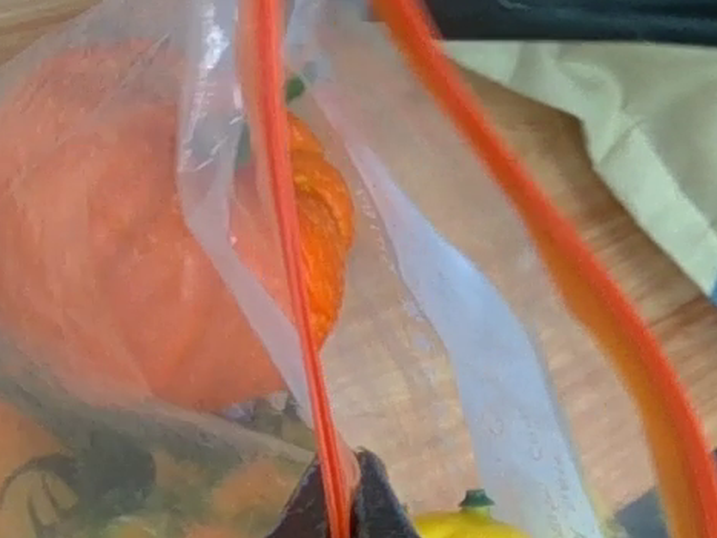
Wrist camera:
(1) Guess how far the point at 570,151 is from the lens. Report lengths in m. Number only.
Solution: 0.449
(2) Estimate the distance between the camera and the point at 716,426. Report lengths in m. Number only.
Solution: 0.467
(3) camera to the point at 36,23 distance pls
Report lengths in m. Number only.
Solution: 0.357
(4) What depth would a depth sensor at the camera report for the point at 613,392? Report lengths in m. Number only.
Solution: 0.443
